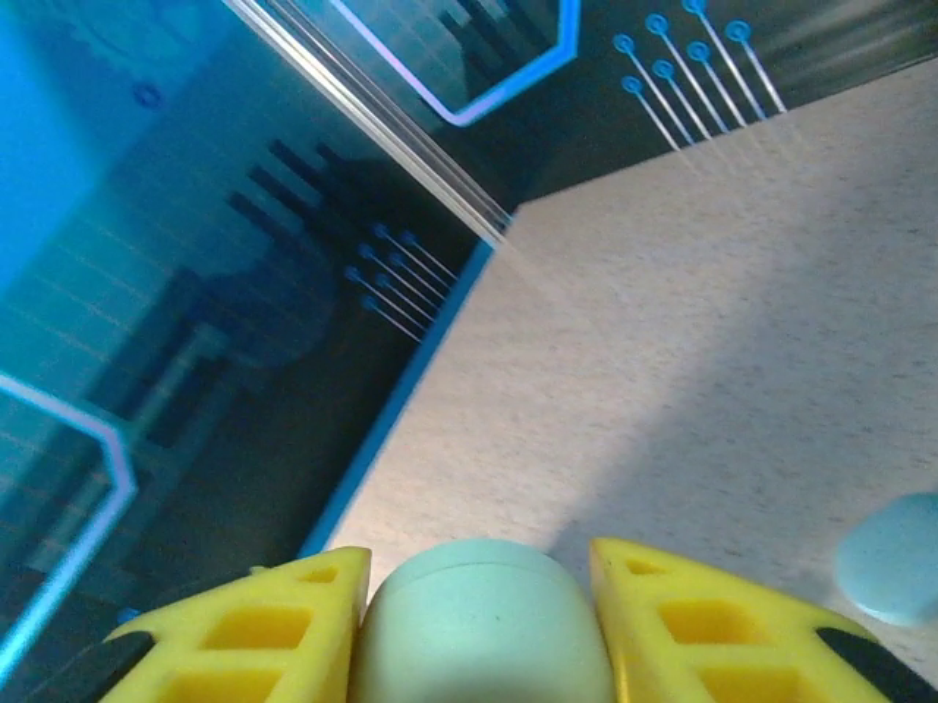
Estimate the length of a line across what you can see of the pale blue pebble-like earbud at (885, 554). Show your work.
True span ~ 4.8 cm
Endpoints: (885, 506), (885, 621)
Span in the image = 621 - 506 = 115 px
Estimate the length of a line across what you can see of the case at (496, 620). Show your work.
True span ~ 3.2 cm
Endpoints: (367, 620), (595, 620)
Span in the image = 595 - 367 = 228 px
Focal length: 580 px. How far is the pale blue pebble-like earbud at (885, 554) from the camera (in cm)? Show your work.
Distance = focal length * true span / span in the image = 580 * 4.8 / 115 = 24.2 cm
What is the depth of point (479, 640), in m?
0.072
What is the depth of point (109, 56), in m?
0.600
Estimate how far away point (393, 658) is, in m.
0.073
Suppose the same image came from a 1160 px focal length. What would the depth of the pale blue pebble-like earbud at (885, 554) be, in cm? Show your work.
Distance = focal length * true span / span in the image = 1160 * 4.8 / 115 = 48.4 cm
